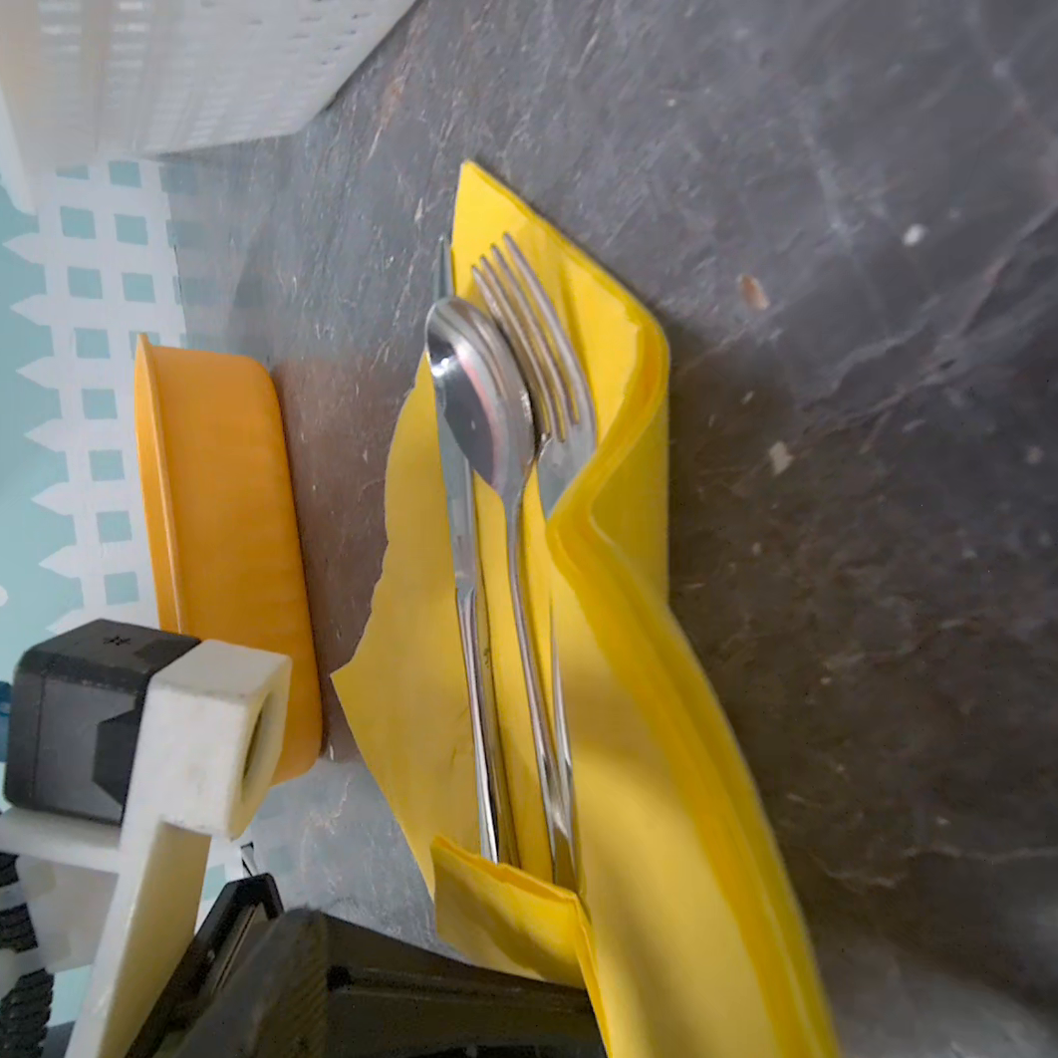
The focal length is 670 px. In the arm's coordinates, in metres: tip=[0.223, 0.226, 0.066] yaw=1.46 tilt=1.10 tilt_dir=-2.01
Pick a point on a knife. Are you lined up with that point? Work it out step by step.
Knife: pixel (459, 487)
Going straight down, the gripper lands at: (743, 845)
Error right in the image ~ -0.100 m
Error up in the image ~ 0.055 m
Image right, in the arm's axes = (cos(yaw), sin(yaw)) = (cos(1.46), sin(1.46)) = (0.111, 0.994)
Image up, in the arm's axes = (-sin(yaw), cos(yaw)) = (-0.994, 0.111)
Move = error right * image right + error up * image up = -0.100 * (0.111, 0.994) + 0.055 * (-0.994, 0.111) = (-0.066, -0.093) m
Goal = tip + move = (0.223, 0.226) + (-0.066, -0.093) = (0.157, 0.133) m
Distance to move = sqrt((-0.066)**2 + (-0.093)**2) = 0.114 m
Lined up (within 0.02 m)? 0.114 >= 0.02, so no
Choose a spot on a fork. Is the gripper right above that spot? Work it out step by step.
Fork: pixel (513, 292)
Going straight down, the gripper lands at: (743, 845)
Error right in the image ~ -0.064 m
Error up in the image ~ 0.098 m
Image right, in the arm's axes = (cos(yaw), sin(yaw)) = (cos(1.46), sin(1.46)) = (0.111, 0.994)
Image up, in the arm's axes = (-sin(yaw), cos(yaw)) = (-0.994, 0.111)
Move = error right * image right + error up * image up = -0.064 * (0.111, 0.994) + 0.098 * (-0.994, 0.111) = (-0.105, -0.053) m
Goal = tip + move = (0.223, 0.226) + (-0.105, -0.053) = (0.118, 0.173) m
Distance to move = sqrt((-0.105)**2 + (-0.053)**2) = 0.118 m
Lined up (within 0.02 m)? 0.118 >= 0.02, so no
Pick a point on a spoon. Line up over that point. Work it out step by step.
Spoon: pixel (473, 363)
Going straight down, the gripper lands at: (743, 845)
Error right in the image ~ -0.069 m
Error up in the image ~ 0.084 m
Image right, in the arm's axes = (cos(yaw), sin(yaw)) = (cos(1.46), sin(1.46)) = (0.111, 0.994)
Image up, in the arm's axes = (-sin(yaw), cos(yaw)) = (-0.994, 0.111)
Move = error right * image right + error up * image up = -0.069 * (0.111, 0.994) + 0.084 * (-0.994, 0.111) = (-0.091, -0.059) m
Goal = tip + move = (0.223, 0.226) + (-0.091, -0.059) = (0.132, 0.167) m
Distance to move = sqrt((-0.091)**2 + (-0.059)**2) = 0.108 m
Already lined up (within 0.02 m)? 0.108 >= 0.02, so no
